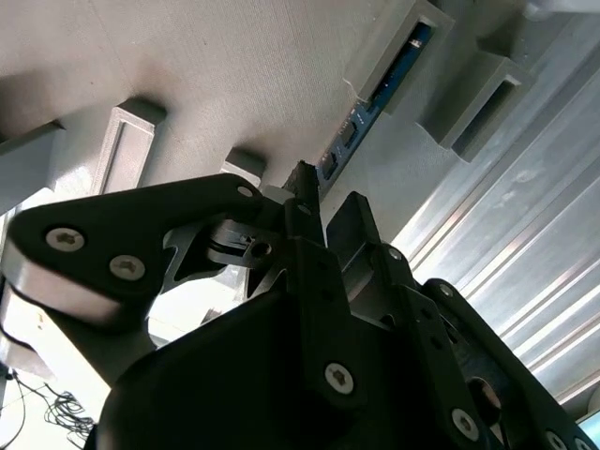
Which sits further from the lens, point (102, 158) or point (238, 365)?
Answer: Point (102, 158)
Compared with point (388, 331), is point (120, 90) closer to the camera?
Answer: No
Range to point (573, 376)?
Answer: 243 millimetres
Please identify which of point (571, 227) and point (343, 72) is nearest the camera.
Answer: Point (343, 72)
